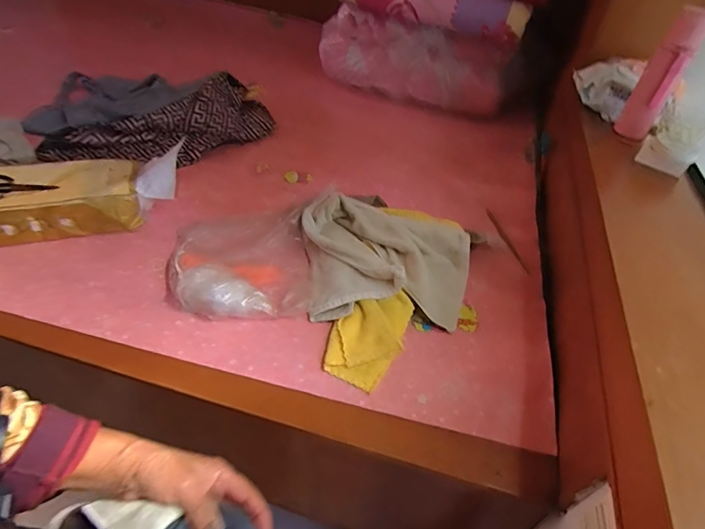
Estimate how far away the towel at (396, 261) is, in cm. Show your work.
Endpoints: (306, 251), (470, 251)
True size ≈ 32.8 cm
Size in pixels = 470 - 306 = 164 px
Focal length ≈ 430 px
Depth = focal length * true size / size in pixels = 430 * 32.8 / 164 = 86.0 cm
